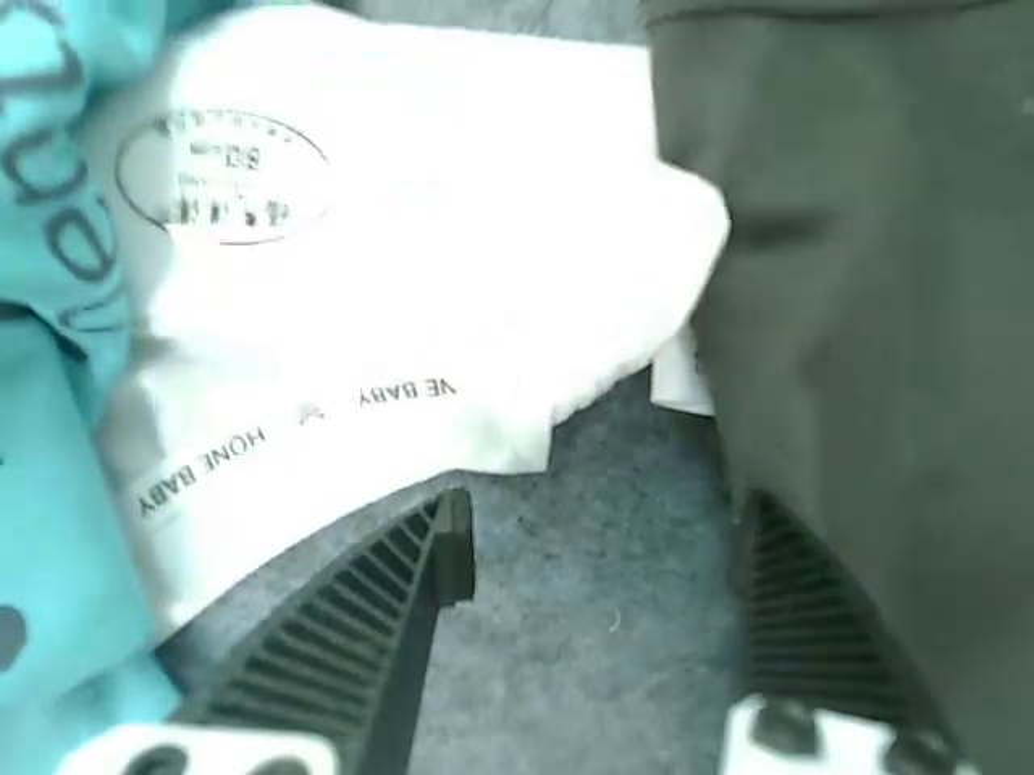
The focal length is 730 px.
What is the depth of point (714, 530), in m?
0.151
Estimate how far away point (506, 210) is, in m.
0.117
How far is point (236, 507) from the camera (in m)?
0.139
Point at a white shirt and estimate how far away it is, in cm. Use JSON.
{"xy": [404, 242], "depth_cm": 11.9}
